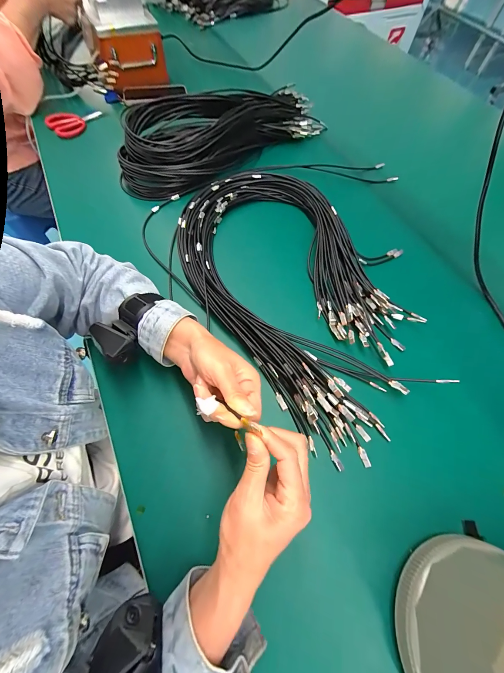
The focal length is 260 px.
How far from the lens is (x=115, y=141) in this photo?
0.71 meters

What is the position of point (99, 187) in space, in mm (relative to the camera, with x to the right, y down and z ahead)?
(-468, -459, 795)

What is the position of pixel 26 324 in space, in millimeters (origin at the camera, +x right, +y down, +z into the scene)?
(-200, -11, 229)

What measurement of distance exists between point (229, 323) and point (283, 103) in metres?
0.62

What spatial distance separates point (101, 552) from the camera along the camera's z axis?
0.797 feet

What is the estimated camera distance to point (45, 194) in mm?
806

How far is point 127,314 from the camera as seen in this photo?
0.31 meters

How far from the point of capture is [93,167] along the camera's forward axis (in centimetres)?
76.4

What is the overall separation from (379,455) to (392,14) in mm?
2495

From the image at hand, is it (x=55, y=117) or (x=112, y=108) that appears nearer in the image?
(x=55, y=117)

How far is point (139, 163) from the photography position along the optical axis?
1.724 feet

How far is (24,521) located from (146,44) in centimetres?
103.3

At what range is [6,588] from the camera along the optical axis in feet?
0.55

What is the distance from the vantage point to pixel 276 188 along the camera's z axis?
0.53 metres

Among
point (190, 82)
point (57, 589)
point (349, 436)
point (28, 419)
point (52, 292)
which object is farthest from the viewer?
point (190, 82)

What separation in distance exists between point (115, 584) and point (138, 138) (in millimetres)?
726

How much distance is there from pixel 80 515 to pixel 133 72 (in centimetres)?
101.1

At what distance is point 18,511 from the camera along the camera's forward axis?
0.18 m

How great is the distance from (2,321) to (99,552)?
0.22 metres

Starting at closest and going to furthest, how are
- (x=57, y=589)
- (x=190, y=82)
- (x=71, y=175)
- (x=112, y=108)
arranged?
(x=57, y=589)
(x=112, y=108)
(x=71, y=175)
(x=190, y=82)

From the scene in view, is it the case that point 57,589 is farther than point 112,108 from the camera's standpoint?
No

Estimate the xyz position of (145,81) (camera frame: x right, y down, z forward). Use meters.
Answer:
(-0.294, -0.705, 0.715)
